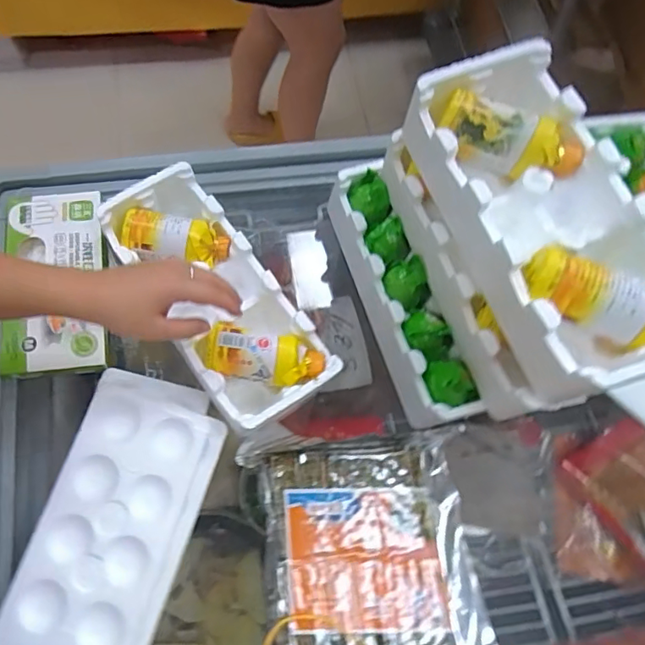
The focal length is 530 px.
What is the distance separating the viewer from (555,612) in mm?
813

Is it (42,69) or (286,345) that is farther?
(42,69)

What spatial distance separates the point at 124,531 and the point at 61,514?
6.1 centimetres

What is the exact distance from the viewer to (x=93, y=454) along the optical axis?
0.478m

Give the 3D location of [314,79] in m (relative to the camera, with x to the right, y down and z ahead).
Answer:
(-0.039, -0.729, 1.558)

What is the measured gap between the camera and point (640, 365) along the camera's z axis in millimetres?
415

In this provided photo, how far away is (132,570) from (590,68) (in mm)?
1369

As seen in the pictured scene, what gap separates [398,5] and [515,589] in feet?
5.258

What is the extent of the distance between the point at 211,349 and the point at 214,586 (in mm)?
327

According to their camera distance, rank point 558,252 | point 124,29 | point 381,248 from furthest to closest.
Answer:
point 124,29, point 381,248, point 558,252

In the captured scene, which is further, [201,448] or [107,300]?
[201,448]

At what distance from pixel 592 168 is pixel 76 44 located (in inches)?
65.22

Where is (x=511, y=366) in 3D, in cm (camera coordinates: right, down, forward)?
(17.2, 4.0, 55.8)

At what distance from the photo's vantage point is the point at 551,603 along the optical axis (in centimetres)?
81.5

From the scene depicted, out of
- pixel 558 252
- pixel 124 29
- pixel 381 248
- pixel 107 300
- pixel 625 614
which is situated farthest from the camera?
pixel 124 29

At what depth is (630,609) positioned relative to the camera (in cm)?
84.3

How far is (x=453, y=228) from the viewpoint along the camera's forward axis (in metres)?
0.539

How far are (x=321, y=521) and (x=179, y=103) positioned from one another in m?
1.633

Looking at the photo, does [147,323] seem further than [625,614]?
No

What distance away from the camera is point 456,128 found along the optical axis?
476mm

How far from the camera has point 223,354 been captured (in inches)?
20.54

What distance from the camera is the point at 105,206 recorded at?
53.4 cm

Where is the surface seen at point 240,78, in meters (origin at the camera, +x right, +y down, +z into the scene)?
(-0.262, -0.754, 1.564)
